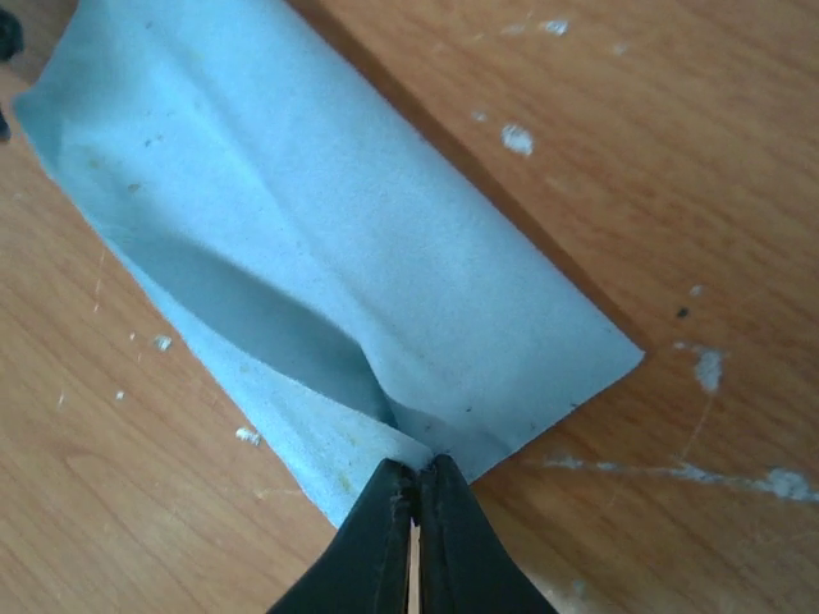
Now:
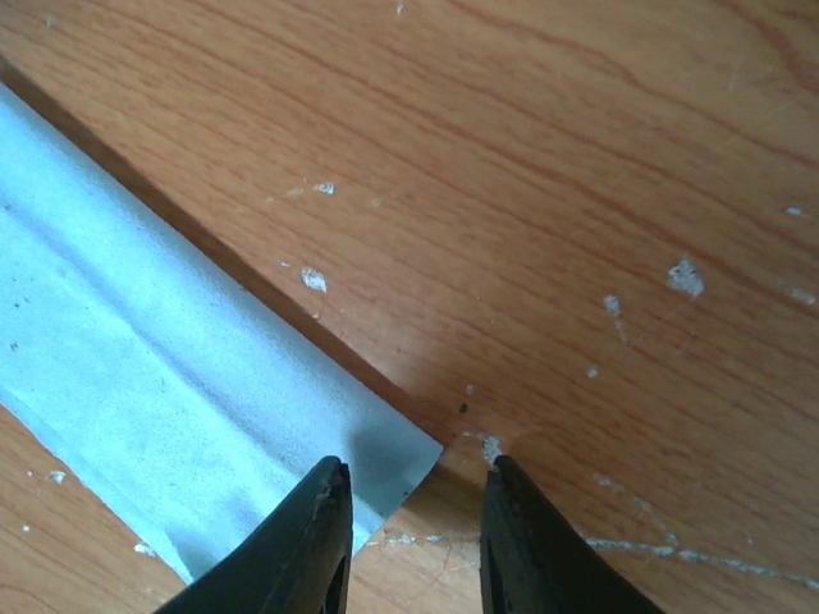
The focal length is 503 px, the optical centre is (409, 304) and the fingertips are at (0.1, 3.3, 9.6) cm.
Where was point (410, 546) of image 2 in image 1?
[573, 472]
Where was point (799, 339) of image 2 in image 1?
out of view
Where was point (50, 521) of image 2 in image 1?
[147, 391]
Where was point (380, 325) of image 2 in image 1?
[593, 201]
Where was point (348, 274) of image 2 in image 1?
[564, 136]
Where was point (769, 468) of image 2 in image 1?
out of view
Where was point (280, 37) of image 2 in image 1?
out of view
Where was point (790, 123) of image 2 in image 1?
out of view
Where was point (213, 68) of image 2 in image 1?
out of view
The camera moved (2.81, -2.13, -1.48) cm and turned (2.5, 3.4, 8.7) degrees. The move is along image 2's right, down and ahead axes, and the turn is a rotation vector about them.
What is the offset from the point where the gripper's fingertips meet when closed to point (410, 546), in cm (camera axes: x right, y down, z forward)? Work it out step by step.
Match in image 1: (573, 472)
Lens distortion: small
With the camera's turn undone = (573, 472) rotated by (-2.5, -3.4, -8.7) degrees = (568, 469)
Parallax in x = 568 − 410 = 158 px
Pixels from centre = 568 − 409 = 159 px
Depth = (focal length × move right − pixels from centre × move ahead) / parallax = (503 × 2.81 − 159 × (-1.48)) / 158 = (1413.43 − (-235.32)) / 158 = 1648.75 / 158 = 10.4 cm
Right of the camera = (x − centre x) × depth / focal length = (410 − 409) × 10.4 / 503 = 0.0 cm
Down from the camera = (y − centre y) × depth / focal length = (546 − 304) × 10.4 / 503 = 5.0 cm
Offset = (right, down, depth) − fingertips = (0.0, 5.0, 10.4) − (0.1, 3.3, 9.6) = (-0.1, 1.7, 0.8) cm
Would closing now pinch that exact spot? no
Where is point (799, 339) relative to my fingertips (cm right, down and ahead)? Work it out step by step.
Match in image 1: out of view, so can't triangulate
Estimated depth ≈ 8.0 cm
Right of the camera = (x − centre x) × depth / focal length = (799 − 409) × 8.0 / 503 = 6.2 cm
Down from the camera = (y − centre y) × depth / focal length = (339 − 304) × 8.0 / 503 = 0.6 cm
Offset = (right, down, depth) − fingertips = (6.2, 0.6, 8.0) − (0.1, 3.3, 9.6) = (6.1, -2.7, -1.6) cm
Would closing now pinch that exact spot? no
